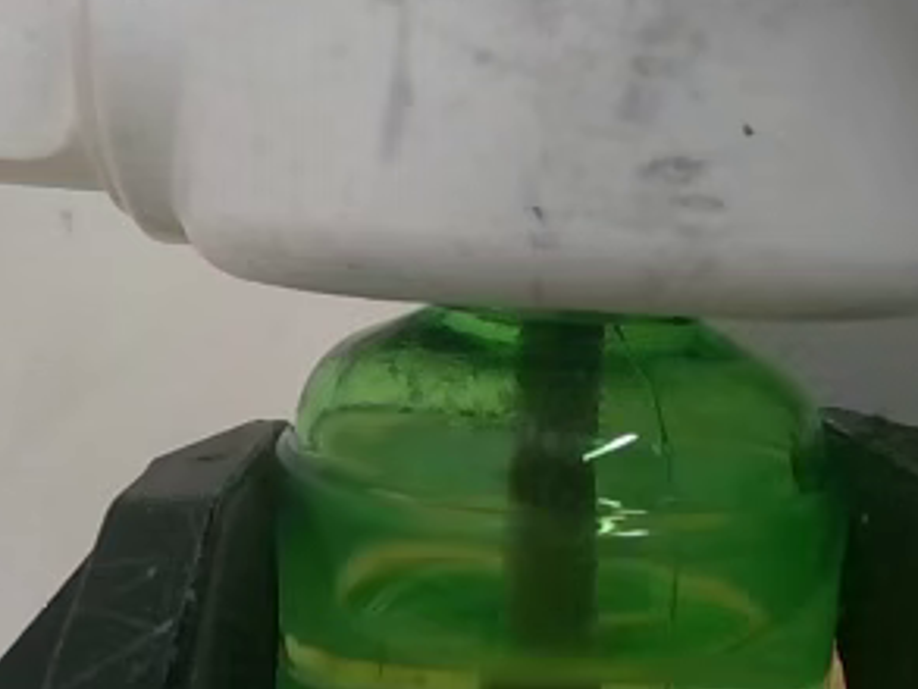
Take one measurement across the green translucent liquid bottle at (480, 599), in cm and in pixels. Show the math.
Actual size ≈ 3.8 cm
Edge pixels: (283, 591), (834, 616)
Size in the image = √((834 − 283)² + (616 − 591)²) = 552 px
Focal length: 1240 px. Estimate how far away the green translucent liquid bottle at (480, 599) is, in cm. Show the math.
Depth = focal length × actual size / size in the image = 1240 × 3.8 / 552 = 8.5 cm
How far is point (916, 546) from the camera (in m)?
0.077
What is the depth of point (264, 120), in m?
0.066
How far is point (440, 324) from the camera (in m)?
0.088
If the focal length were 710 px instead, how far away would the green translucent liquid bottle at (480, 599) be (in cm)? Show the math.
Depth = focal length × actual size / size in the image = 710 × 3.8 / 552 = 4.9 cm
